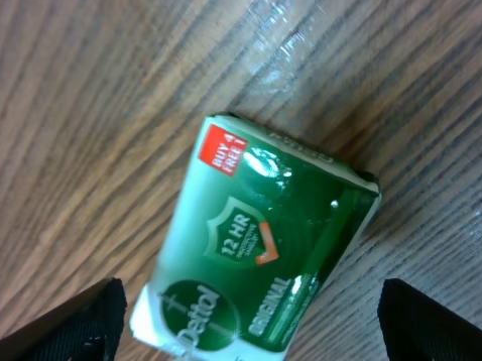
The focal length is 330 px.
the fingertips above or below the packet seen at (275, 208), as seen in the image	Below.
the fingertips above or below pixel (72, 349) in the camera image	Above.
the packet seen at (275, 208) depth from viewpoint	9 cm.
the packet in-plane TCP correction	1 cm to the right, 3 cm up.
